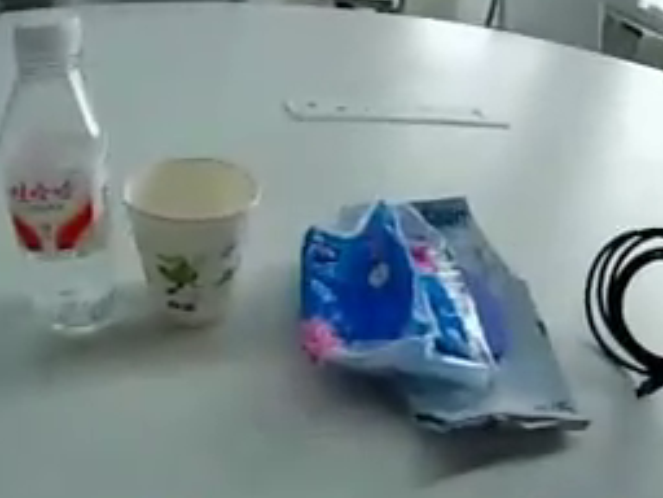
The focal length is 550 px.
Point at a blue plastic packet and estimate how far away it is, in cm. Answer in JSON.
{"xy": [389, 307], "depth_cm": 31.1}
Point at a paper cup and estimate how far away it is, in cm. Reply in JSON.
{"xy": [195, 286], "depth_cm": 28.9}
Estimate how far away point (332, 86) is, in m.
0.665
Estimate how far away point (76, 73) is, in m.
0.215
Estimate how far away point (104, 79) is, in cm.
58.0
